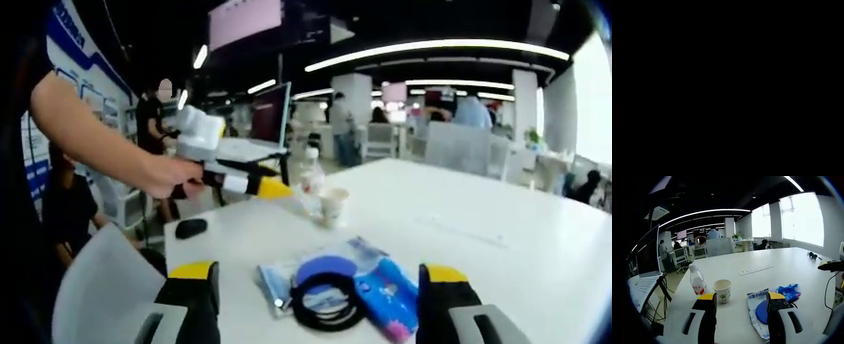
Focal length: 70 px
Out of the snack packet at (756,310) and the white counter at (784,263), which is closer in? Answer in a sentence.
The nearer one is the snack packet.
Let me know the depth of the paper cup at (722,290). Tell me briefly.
Approximately 0.24 meters.
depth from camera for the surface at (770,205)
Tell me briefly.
Close to 2.43 meters.
